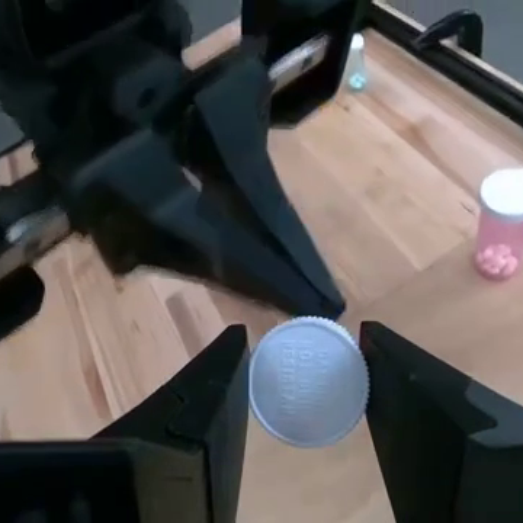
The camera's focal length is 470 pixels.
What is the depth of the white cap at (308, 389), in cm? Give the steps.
Physical size ≈ 2.6 cm
Edge pixels: (308, 317), (308, 446)
Size in pixels = 446 - 317 = 129 px
Depth = focal length · physical size / size in pixels = 470 · 2.6 / 129 = 9.5 cm
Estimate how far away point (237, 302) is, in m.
0.46
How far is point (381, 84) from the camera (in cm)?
56.8
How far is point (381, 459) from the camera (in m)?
0.09
